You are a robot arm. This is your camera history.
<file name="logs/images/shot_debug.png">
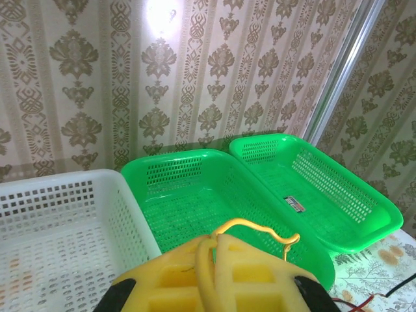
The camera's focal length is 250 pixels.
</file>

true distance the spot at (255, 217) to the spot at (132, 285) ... 48.6 cm
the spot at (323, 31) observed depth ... 65.1 cm
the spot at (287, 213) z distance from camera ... 46.9 cm
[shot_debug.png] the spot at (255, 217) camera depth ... 52.5 cm
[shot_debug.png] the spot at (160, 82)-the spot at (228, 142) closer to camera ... The spot at (160, 82)
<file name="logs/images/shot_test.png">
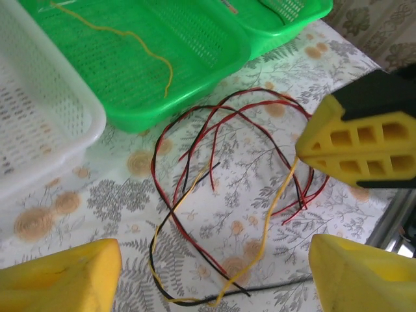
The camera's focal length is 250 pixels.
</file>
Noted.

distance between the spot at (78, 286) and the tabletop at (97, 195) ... 28.4 cm
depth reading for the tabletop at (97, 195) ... 32.9 cm
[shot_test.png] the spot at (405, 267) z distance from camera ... 6.8 cm
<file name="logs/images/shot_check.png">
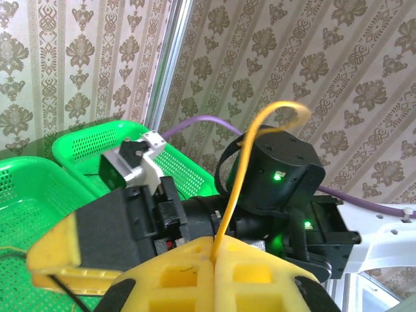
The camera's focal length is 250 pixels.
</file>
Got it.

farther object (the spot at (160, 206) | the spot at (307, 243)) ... The spot at (307, 243)
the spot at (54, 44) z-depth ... 48.6 cm
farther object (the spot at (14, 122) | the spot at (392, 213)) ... The spot at (14, 122)
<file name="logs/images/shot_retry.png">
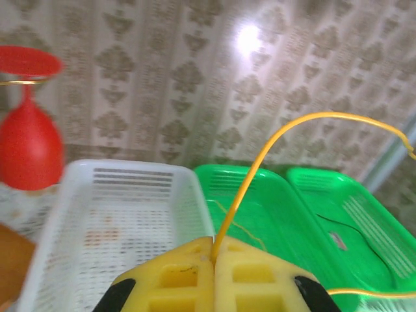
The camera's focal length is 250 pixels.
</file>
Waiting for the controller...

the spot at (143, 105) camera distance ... 53.7 cm
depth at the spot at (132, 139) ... 57.8 cm
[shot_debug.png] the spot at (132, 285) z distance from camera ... 6.2 cm
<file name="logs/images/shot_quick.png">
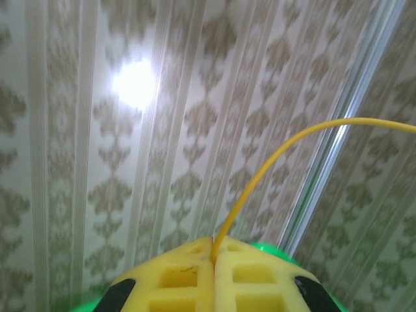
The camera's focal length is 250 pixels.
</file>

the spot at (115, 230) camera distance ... 43.9 cm
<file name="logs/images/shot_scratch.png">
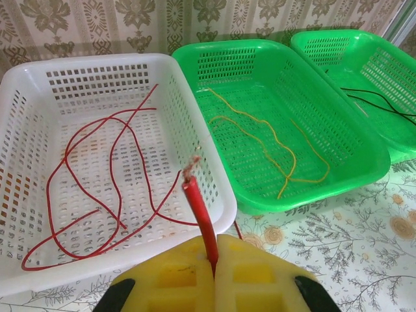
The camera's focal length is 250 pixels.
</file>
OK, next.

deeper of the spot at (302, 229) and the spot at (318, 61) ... The spot at (318, 61)
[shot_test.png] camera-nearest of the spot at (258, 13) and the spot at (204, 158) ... The spot at (204, 158)
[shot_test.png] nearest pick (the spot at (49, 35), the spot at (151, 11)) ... The spot at (49, 35)
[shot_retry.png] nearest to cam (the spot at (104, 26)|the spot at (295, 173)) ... The spot at (104, 26)
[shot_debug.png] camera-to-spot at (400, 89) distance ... 64.8 cm
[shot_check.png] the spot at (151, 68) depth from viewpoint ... 76.9 cm
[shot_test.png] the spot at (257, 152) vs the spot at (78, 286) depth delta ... 34.8 cm
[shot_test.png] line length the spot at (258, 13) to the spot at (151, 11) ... 25.2 cm
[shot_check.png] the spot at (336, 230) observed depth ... 23.3 cm
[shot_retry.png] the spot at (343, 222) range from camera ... 74.0 cm
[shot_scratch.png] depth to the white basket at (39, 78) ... 40.6 cm
